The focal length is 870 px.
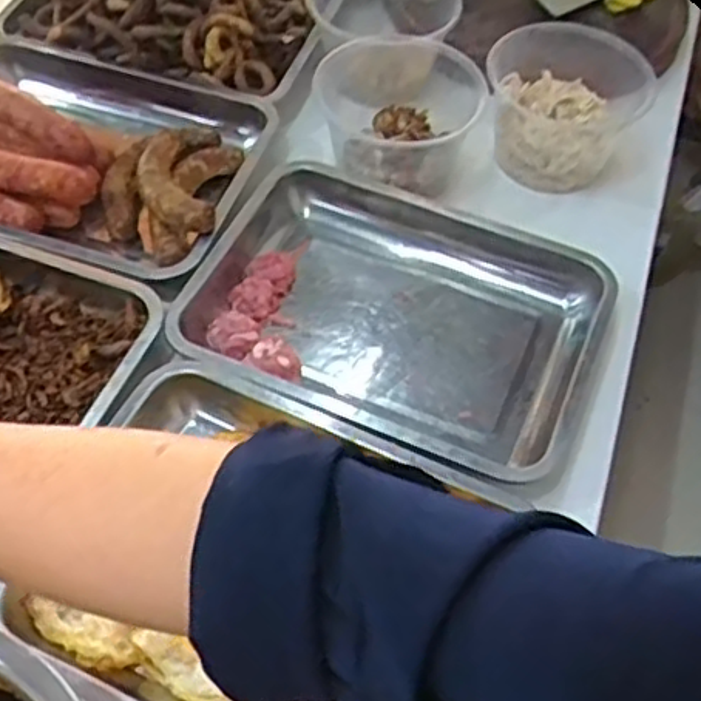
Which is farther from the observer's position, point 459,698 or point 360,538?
point 360,538

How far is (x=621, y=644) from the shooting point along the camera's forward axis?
0.238 m

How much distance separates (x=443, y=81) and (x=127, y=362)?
50.2 centimetres

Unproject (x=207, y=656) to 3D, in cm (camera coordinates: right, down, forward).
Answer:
(-5.0, 10.7, 30.2)

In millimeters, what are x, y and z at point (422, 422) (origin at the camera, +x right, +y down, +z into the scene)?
(63, 63, 760)

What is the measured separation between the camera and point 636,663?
233 millimetres

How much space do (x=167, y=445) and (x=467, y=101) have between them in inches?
26.58

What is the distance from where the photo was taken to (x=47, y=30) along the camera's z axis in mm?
976

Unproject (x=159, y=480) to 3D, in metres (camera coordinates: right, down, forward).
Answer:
(-0.068, 0.047, 0.312)

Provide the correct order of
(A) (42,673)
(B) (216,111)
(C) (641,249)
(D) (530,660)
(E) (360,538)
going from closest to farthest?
(D) (530,660)
(E) (360,538)
(A) (42,673)
(C) (641,249)
(B) (216,111)

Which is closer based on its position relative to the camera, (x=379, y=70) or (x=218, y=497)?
(x=218, y=497)

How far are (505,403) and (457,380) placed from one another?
4.7cm

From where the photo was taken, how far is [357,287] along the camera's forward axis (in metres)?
0.848

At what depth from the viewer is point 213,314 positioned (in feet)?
2.639

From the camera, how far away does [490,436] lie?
2.469ft

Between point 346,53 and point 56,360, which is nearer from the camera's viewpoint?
point 56,360

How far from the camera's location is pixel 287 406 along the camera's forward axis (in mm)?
714

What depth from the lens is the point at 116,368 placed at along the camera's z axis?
72.4 centimetres

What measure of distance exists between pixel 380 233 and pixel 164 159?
0.224 metres

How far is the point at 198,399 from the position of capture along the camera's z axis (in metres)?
0.726

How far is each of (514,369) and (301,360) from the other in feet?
0.648

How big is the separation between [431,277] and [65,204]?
359 mm

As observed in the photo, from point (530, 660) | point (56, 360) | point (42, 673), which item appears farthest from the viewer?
point (56, 360)
